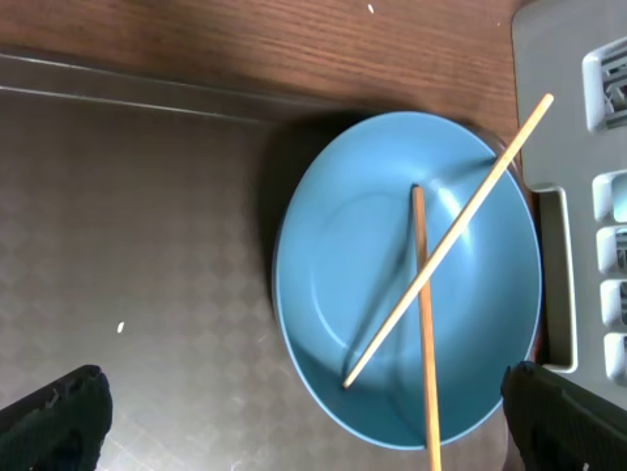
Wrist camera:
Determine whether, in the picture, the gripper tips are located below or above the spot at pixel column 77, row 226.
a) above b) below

b)

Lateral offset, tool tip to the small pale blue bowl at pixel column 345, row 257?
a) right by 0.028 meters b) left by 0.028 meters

a)

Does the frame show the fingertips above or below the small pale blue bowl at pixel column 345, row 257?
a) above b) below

b)

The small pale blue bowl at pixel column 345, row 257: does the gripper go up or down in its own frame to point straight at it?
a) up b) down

b)

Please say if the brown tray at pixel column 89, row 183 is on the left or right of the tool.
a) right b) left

b)

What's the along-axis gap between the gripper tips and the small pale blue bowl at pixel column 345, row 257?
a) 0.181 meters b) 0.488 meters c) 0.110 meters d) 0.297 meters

a)

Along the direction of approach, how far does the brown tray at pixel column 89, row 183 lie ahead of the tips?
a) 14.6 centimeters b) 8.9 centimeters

a)

